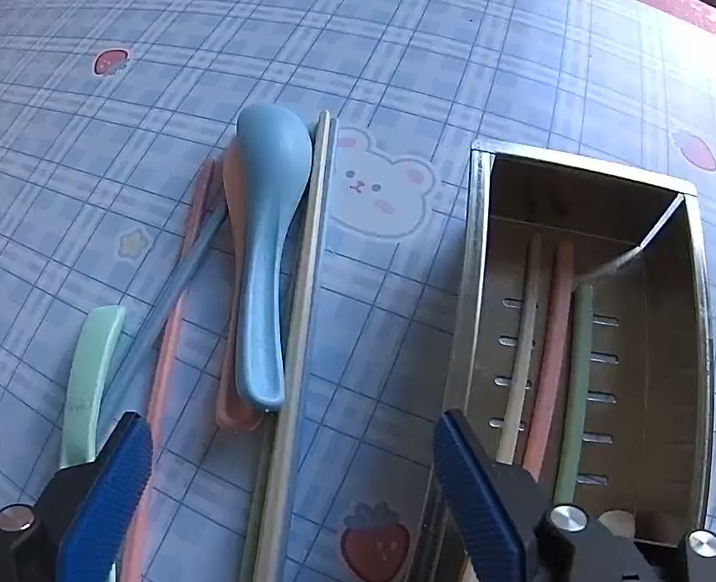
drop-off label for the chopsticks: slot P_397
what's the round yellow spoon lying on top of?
the spoon on top is actually blue, not yellow, and it's lying over a pink one.
From where this photo was taken, how far away is the blue chopstick seen at (166,307)? Use m. Leave out the unit.
0.199
For the spot at pixel (181,91) and the metal utensil box seen at (698,315), whose distance to the camera is larger?
spot at pixel (181,91)
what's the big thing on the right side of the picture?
it's an open metal box with slots in the bottom.
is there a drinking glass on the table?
no, there isn't one
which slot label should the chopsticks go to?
they should go to slot P_397.
